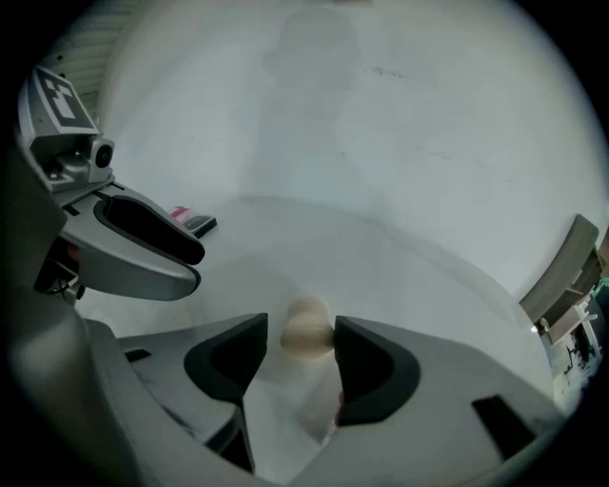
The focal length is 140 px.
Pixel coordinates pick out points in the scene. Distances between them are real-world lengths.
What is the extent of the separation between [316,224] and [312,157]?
0.157 m

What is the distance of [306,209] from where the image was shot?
327mm

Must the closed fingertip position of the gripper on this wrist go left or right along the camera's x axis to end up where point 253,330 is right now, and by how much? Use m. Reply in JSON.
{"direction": "left", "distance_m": 0.022}

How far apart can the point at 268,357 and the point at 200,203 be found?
47.6cm

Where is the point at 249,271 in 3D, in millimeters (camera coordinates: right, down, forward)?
(-69, 38, 176)

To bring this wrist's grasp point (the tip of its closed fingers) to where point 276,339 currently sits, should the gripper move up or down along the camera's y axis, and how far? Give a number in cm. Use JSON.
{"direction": "down", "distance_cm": 3.5}

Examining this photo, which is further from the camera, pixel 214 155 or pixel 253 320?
pixel 214 155

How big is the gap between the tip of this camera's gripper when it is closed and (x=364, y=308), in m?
0.080

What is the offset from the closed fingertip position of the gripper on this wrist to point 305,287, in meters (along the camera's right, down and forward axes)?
(0.010, -0.001, 0.052)

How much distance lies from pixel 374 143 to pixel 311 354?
0.339 m

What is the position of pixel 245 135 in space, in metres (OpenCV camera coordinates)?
(-0.153, -0.279, 0.306)

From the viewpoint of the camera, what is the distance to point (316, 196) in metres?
0.341

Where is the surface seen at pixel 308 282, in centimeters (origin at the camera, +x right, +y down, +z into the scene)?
(0.6, 4.8, 16.4)

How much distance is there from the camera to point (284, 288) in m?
0.157

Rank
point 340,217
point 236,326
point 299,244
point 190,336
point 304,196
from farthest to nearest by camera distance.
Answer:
point 304,196, point 340,217, point 299,244, point 236,326, point 190,336

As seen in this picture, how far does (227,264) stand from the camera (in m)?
0.184

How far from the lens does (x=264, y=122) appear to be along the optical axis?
27.6 centimetres

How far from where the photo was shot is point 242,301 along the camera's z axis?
0.142 m

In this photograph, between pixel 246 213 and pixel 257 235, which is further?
pixel 246 213

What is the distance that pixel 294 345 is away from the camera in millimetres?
85

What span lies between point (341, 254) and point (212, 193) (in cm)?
49.0

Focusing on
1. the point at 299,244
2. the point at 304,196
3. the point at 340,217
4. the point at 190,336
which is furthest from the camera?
the point at 304,196

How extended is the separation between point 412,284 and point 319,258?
133mm

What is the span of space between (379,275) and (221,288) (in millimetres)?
200

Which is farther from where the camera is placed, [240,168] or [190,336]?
[240,168]

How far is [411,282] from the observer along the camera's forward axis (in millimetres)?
161

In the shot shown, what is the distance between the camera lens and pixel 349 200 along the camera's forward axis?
1.035ft
